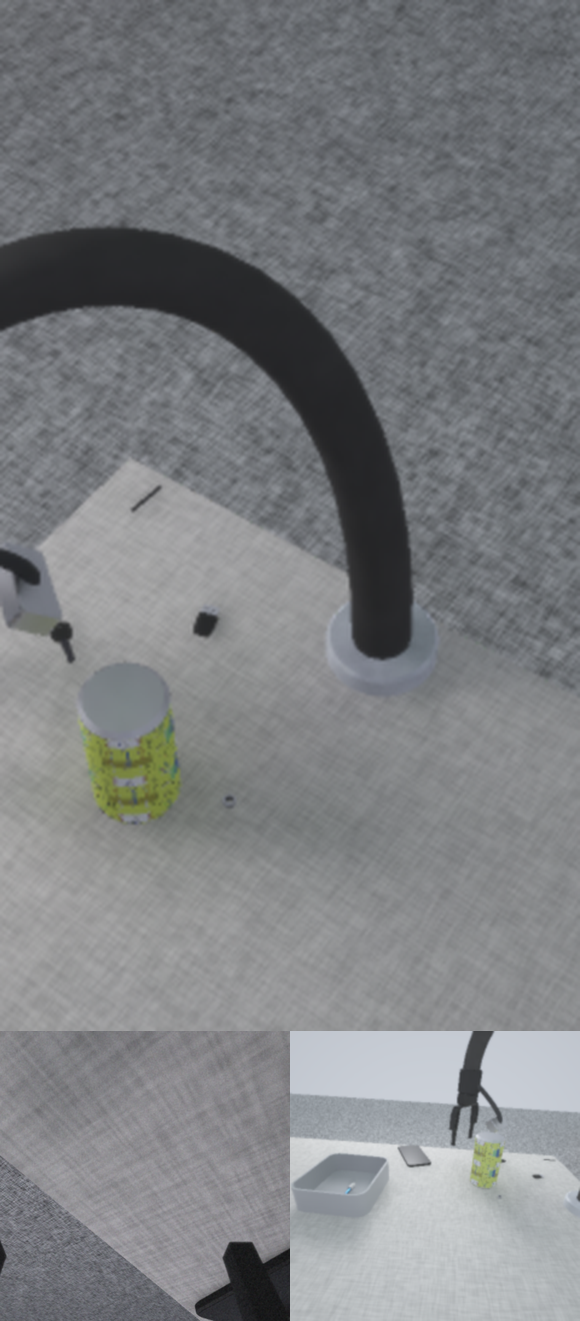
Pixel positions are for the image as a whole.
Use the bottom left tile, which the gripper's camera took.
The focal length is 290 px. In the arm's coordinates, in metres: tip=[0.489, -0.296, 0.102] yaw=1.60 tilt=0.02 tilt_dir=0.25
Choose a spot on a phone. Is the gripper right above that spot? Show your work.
Phone: pixel (287, 1278)
Where the gripper would land: (114, 1183)
Offset right in the picture ≈ 0.113 m
Offset up in the picture ≈ -0.075 m
Picture right, in the arm's axes = (cos(yaw), sin(yaw)) = (cos(1.60), sin(1.60)) = (-0.029, 1.000)
Picture up, in the arm's axes = (-sin(yaw), cos(yaw)) = (-1.000, -0.029)
Move = offset right × picture right + offset up × picture up = 0.113 × (-0.029, 1.000) + (-0.075) × (-1.000, -0.029) = (0.072, 0.115) m
Goal = tip + move = (0.489, -0.296) + (0.072, 0.115) = (0.561, -0.181) m
Length of the move = √(0.072² + 0.115²) = 0.136 m
Lined up (within 0.02 m)? 0.136 ≥ 0.02, so no
